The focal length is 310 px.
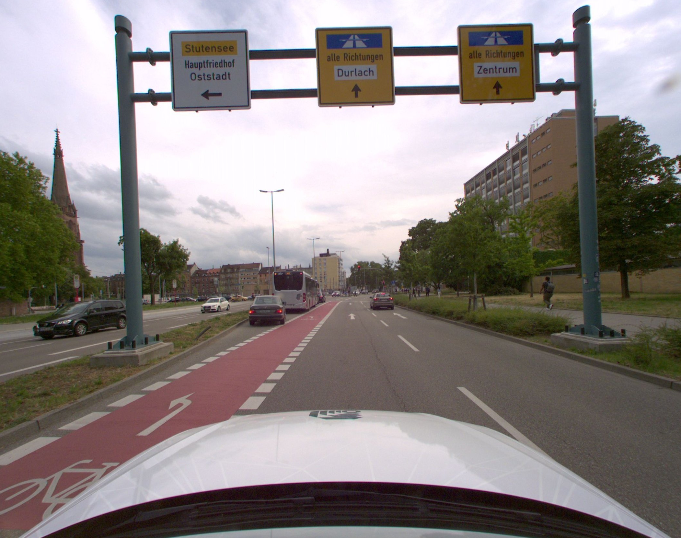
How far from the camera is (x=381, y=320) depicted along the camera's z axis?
1671 cm

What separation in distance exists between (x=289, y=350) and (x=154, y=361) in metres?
3.14

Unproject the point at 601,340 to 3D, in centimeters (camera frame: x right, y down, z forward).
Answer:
(572, 157, 701)

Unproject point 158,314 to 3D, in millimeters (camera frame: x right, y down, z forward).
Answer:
(-18346, 4557, 30751)

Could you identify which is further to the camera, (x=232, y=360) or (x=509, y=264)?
(x=509, y=264)

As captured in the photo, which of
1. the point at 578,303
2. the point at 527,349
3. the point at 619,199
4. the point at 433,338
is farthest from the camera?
the point at 619,199

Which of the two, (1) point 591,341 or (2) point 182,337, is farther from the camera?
(2) point 182,337

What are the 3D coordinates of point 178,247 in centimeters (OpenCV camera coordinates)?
(-2383, -297, 4553)

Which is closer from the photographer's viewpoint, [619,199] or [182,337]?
[182,337]

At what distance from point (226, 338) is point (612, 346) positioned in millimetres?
10298

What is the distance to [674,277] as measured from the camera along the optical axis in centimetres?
2642

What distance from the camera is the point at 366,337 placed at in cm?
1044

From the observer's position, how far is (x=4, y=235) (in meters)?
27.2

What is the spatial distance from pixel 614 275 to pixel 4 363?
42.7m

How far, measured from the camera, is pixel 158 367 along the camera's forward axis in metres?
6.05

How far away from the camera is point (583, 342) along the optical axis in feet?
23.8

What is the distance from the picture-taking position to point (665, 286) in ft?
88.8

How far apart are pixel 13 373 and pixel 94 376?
2788 mm

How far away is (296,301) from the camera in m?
23.0

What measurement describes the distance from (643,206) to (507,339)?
16.7 m

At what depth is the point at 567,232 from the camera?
21.2 meters

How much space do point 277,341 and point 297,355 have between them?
2.22 m

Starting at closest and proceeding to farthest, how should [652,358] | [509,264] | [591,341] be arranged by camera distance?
[652,358], [591,341], [509,264]
